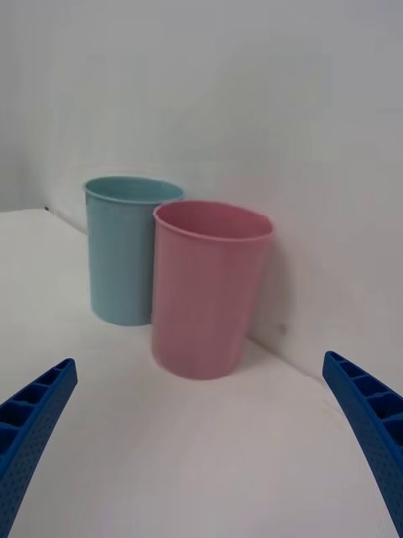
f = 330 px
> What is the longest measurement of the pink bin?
26.5 cm
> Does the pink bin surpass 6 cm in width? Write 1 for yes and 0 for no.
1
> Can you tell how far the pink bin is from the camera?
40.4 cm
